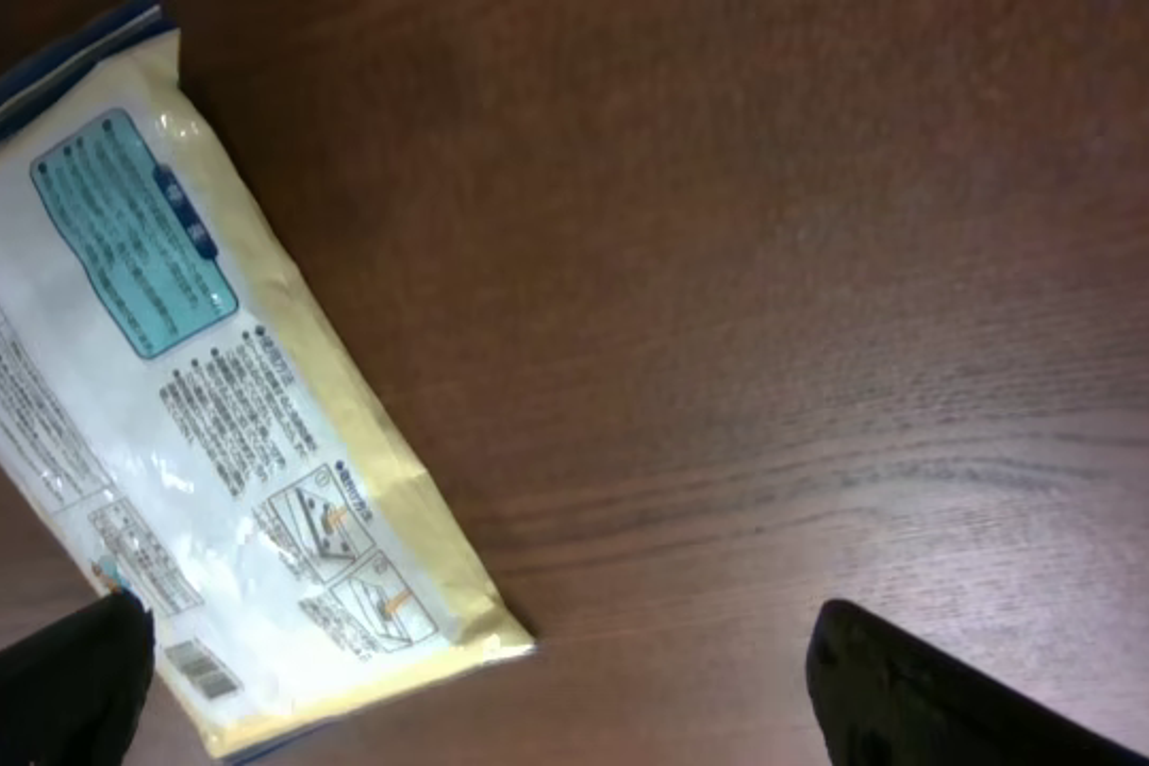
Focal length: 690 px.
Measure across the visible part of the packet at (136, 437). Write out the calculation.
Real span ~ 10.7 cm
Edge pixels: (31, 499), (328, 326)
Span in pixels = sqrt((328 - 31)**2 + (499 - 326)**2) = 344 px
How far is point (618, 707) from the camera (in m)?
0.239
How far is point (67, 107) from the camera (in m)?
0.187
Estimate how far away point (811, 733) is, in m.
0.231
